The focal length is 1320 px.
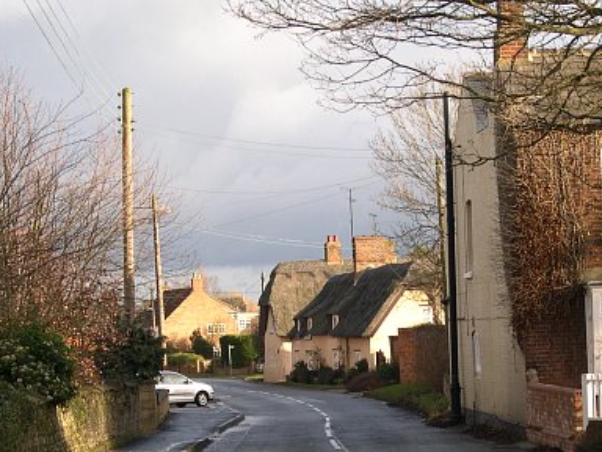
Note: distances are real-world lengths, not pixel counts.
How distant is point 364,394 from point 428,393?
1425cm

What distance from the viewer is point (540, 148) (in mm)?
29344

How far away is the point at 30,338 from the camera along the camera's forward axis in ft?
65.8

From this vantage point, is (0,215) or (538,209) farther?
(538,209)

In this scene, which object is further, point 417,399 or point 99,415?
point 417,399

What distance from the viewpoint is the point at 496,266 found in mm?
32199

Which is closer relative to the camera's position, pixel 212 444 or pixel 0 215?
pixel 0 215

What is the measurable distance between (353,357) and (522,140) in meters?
53.2

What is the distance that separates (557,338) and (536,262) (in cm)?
176

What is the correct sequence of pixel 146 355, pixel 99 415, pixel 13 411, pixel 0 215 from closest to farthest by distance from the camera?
pixel 13 411 → pixel 0 215 → pixel 99 415 → pixel 146 355

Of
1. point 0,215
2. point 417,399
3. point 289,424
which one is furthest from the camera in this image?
point 417,399

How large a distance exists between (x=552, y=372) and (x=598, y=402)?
5.34m

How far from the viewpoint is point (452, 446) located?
28794mm

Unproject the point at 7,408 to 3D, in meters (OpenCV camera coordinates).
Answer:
(-3.44, 2.14, 15.59)

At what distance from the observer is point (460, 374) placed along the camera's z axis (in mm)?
39720

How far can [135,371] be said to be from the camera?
110ft

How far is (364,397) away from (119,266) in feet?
112

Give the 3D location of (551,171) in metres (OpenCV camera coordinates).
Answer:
(5.56, -1.20, 29.35)

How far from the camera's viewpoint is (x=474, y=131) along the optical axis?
116ft

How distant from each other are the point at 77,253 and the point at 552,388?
32.2ft

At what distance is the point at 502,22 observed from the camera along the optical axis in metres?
14.1

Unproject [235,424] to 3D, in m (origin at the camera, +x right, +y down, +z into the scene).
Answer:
(-2.03, 6.20, 41.39)

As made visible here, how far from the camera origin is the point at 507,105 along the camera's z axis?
15.4 metres
